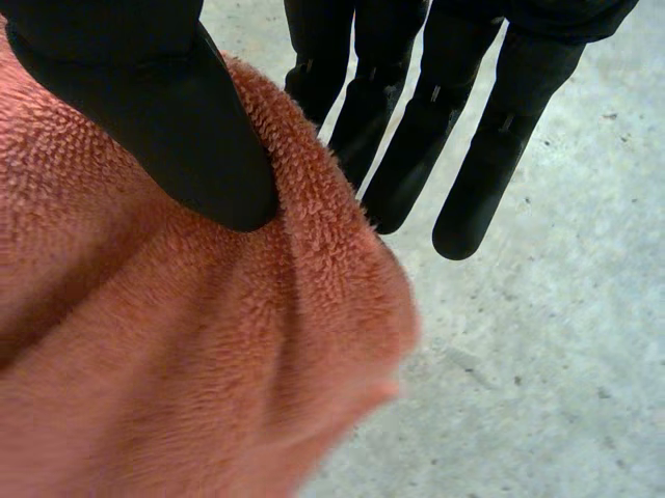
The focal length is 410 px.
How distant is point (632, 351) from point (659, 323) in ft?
0.199

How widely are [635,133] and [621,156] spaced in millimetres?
56

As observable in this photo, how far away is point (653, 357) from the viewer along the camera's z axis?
21.25 inches

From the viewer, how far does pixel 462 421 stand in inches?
20.09

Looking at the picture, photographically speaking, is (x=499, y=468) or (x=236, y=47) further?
(x=236, y=47)

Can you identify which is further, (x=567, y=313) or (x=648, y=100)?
(x=648, y=100)

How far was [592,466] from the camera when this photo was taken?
49.0 cm

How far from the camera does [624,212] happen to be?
622 mm

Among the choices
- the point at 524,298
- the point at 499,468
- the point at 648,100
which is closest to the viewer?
the point at 499,468

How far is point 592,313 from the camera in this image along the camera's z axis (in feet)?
1.847

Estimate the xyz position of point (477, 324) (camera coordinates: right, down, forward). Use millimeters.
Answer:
(203, 107, 557)

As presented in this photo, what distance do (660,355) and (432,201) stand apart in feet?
1.201

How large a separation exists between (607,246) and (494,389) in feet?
0.927

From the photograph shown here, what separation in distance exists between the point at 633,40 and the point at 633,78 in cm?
9.0

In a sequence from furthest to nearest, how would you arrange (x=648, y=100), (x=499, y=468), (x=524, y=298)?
(x=648, y=100)
(x=524, y=298)
(x=499, y=468)

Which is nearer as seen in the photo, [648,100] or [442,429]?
[442,429]

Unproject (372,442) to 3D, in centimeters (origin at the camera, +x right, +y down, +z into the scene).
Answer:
(5.4, 24.3, 50.3)

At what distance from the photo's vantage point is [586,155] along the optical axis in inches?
26.07

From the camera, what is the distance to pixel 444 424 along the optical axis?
509mm

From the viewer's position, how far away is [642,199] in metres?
0.629

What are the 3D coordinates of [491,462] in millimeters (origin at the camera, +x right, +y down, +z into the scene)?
(198, 263, 493)

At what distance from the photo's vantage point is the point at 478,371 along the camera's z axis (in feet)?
1.750

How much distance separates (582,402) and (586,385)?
0.023 metres
